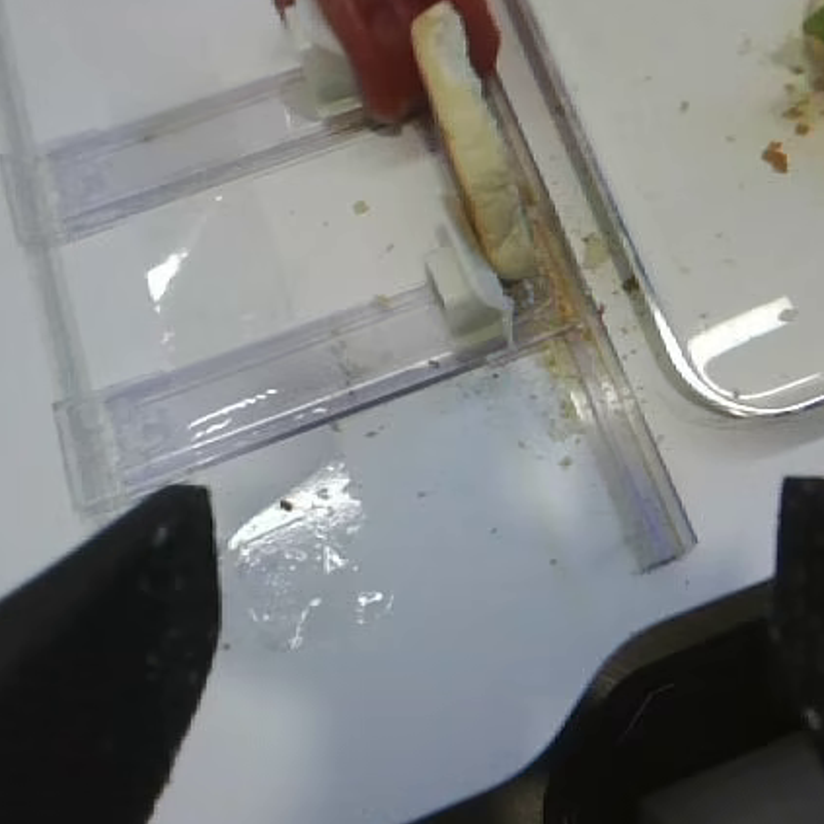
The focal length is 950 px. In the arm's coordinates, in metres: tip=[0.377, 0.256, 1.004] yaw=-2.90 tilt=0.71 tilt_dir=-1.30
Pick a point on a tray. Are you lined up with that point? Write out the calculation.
Tray: pixel (801, 285)
Spot straight below the gripper: (509, 613)
Error right in the picture ≈ 0.104 m
Error up in the picture ≈ 0.107 m
Picture right, in the arm's axes = (cos(yaw), sin(yaw)) = (cos(-2.90), sin(-2.90)) = (-0.971, -0.239)
Picture up, in the arm's axes = (-sin(yaw), cos(yaw)) = (0.239, -0.971)
Move = error right × picture right + error up × picture up = 0.104 × (-0.971, -0.239) + 0.107 × (0.239, -0.971) = (-0.075, -0.129) m
New position = tip + move = (0.377, 0.256) + (-0.075, -0.129) = (0.302, 0.127) m
Distance to move = √((-0.075)² + (-0.129)²) = 0.149 m
Lined up (within 0.02 m)? 0.149 ≥ 0.02, so no
